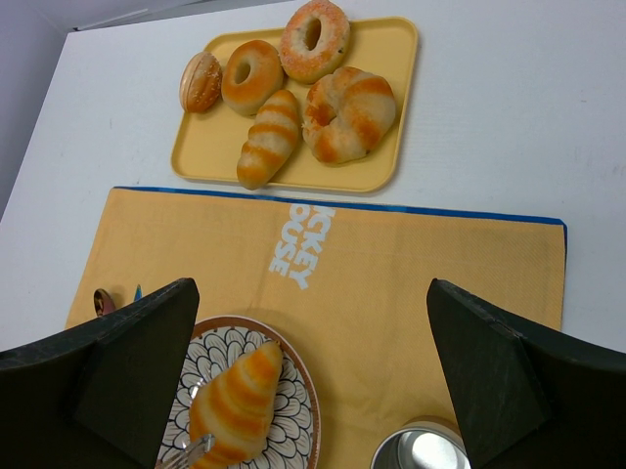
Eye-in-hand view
The estimated width of the bread @ (275,132) is 5.6 cm.
At its longest, the bread @ (275,132) measures roughly 12.4 cm.
For the smaller croissant @ (233,405) versus the yellow tray @ (211,137), the deeper object is the yellow tray.
The distance between the camera and the bread @ (275,132) comes out to 43.3 cm.
